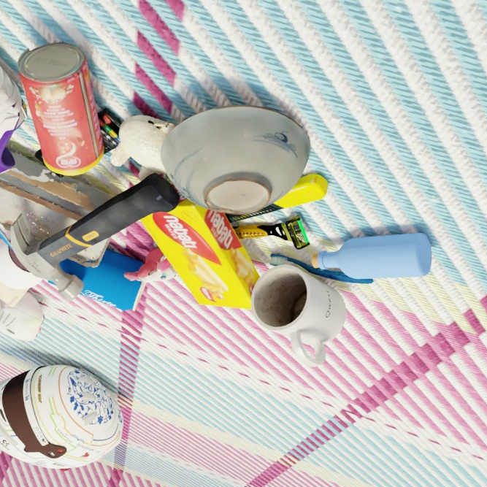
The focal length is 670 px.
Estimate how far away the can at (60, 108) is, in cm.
68.4
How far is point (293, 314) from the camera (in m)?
0.801
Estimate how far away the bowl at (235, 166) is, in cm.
66.8
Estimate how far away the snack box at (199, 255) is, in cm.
83.7
